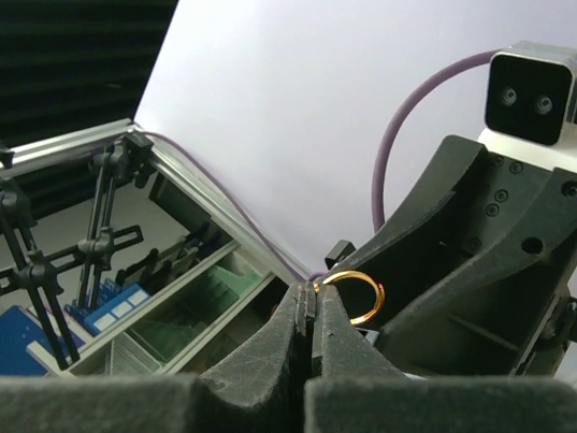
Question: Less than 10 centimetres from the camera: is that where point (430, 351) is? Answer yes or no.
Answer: No.

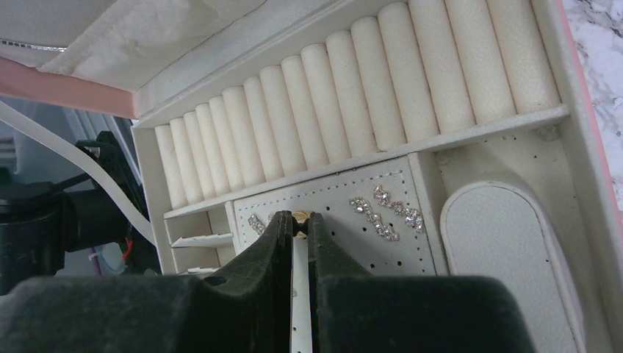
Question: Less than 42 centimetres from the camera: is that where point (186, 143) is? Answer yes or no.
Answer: Yes.

